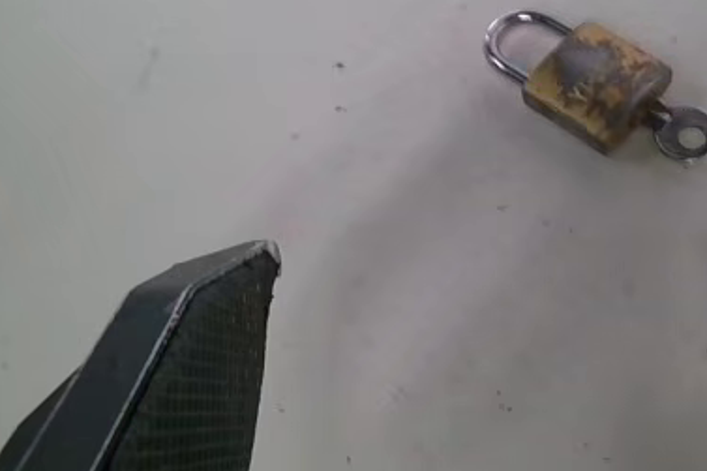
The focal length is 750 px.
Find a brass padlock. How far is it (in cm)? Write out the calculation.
Position in the image: (599, 83)
Edges: (572, 132), (629, 41)
Span in the image = √((629 - 572)² + (132 - 41)²) = 107 px
Physical span ≈ 2.2 cm
Depth = focal length · physical span / span in the image = 750 · 2.2 / 107 = 15.4 cm
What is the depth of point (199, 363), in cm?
7.3
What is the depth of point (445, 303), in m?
0.142
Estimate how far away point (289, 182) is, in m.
0.161
